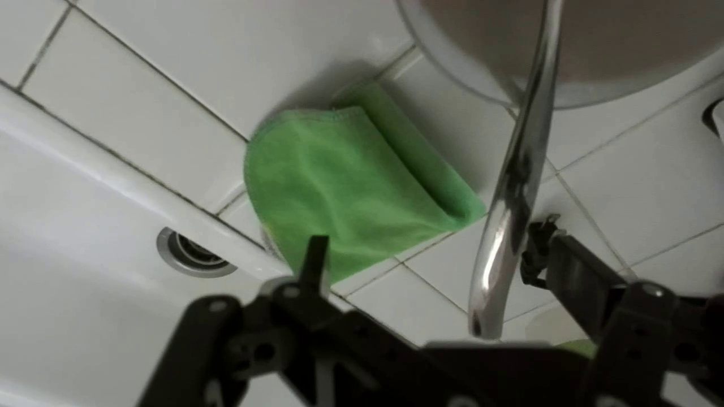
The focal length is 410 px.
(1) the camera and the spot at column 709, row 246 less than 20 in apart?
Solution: Yes.
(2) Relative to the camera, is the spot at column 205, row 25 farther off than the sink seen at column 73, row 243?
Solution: No.
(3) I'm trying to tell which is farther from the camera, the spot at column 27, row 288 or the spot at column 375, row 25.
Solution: spot at column 27, row 288
